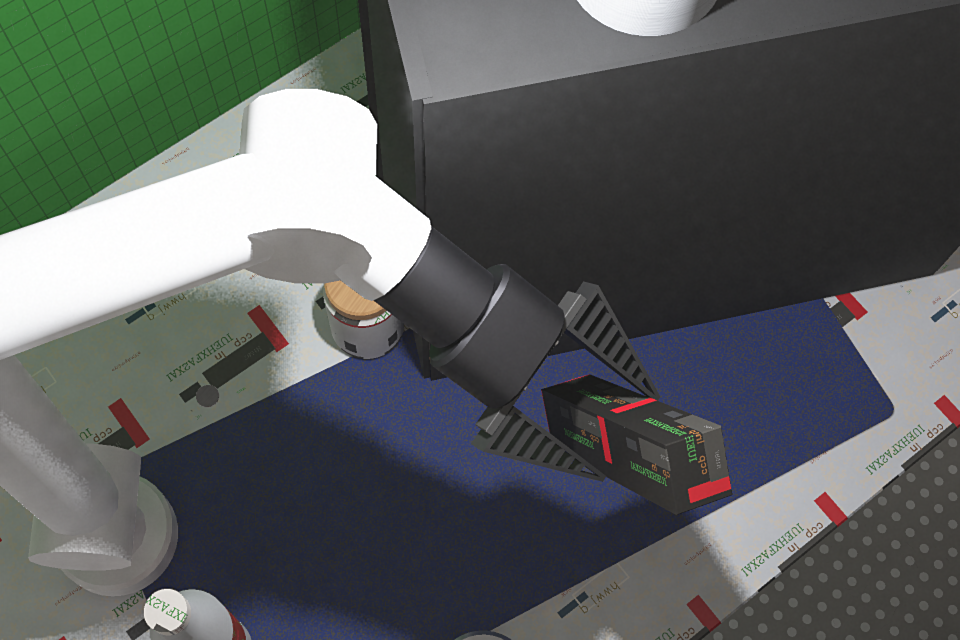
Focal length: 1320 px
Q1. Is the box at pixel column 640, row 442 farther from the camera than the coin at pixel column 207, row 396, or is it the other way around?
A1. the coin

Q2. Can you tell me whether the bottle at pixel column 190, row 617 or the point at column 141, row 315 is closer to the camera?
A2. the bottle at pixel column 190, row 617

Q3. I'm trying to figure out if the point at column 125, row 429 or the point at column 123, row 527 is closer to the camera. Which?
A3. the point at column 123, row 527

